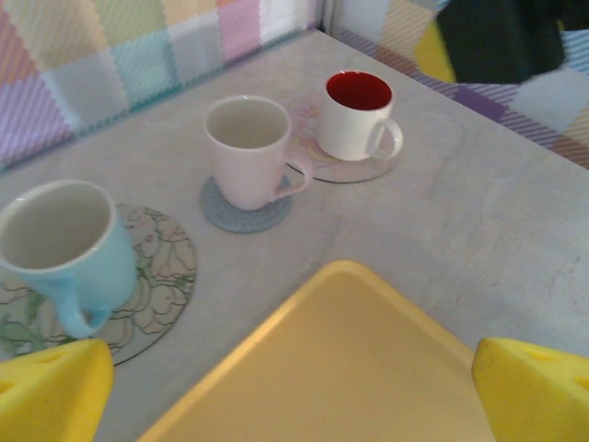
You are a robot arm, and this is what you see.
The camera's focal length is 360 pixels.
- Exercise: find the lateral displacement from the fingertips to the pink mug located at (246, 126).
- Close to 4.5 cm left.
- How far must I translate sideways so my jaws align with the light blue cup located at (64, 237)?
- Roughly 19.5 cm left for the light blue cup located at (64, 237).
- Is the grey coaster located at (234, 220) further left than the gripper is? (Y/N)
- Y
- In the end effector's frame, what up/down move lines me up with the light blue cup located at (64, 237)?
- For the arm to point straight at the light blue cup located at (64, 237), its up/down shift in the gripper's own frame is 7.6 cm down.
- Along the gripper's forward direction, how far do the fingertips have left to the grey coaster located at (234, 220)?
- 28.8 cm along the approach axis.
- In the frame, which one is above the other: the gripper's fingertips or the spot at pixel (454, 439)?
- The gripper's fingertips appear above the spot at pixel (454, 439) in the frame.
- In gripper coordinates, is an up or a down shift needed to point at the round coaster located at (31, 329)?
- In the gripper's own frame, pointing straight at the round coaster located at (31, 329) requires the gripper to move down.
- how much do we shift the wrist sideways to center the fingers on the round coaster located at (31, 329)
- 22.7 cm left.
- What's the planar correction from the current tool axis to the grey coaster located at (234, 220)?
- To line the gripper up with the grey coaster located at (234, 220) in its own frame, it should move 6.0 cm left and 9.9 cm down.
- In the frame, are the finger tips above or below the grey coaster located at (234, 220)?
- In the frame, the finger tips are below the grey coaster located at (234, 220).
